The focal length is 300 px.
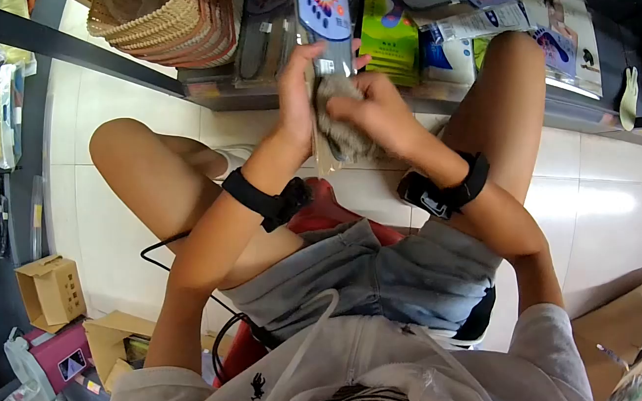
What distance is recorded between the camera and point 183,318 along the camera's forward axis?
0.264 meters

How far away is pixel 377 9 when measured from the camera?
1.455ft

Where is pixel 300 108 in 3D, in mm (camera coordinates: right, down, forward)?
(-19, -82, 260)

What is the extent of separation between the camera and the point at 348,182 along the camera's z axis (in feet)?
2.698

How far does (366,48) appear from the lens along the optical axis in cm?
45.2

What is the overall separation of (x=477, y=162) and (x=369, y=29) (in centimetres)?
31.9

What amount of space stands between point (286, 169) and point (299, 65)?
101mm

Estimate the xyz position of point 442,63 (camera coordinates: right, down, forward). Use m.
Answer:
(0.218, -0.240, 0.466)

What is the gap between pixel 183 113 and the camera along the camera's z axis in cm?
81.4

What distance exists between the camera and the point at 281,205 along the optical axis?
32.4 centimetres

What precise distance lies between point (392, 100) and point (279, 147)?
0.111 metres

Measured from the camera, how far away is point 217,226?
11.95 inches

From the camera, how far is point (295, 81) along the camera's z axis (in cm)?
25.0

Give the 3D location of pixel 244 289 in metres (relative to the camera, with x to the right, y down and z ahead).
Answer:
(-0.097, 0.113, 0.364)

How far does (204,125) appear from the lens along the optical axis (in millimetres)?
799
